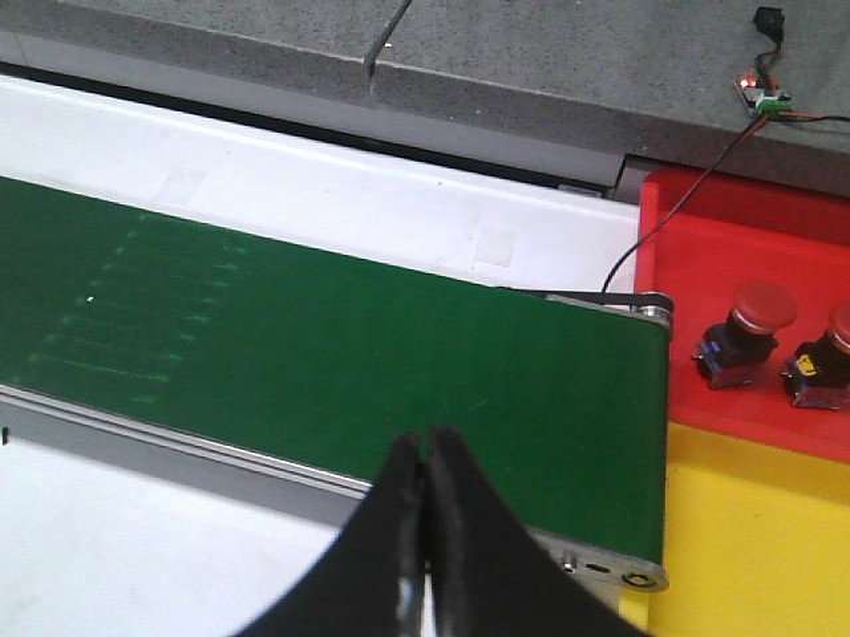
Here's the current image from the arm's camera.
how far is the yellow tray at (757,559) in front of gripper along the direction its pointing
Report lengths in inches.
7.8 inches
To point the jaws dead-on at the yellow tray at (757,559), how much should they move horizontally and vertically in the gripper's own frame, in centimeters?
right 19.0 centimeters; down 19.8 centimeters
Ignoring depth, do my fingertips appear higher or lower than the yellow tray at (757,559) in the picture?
higher
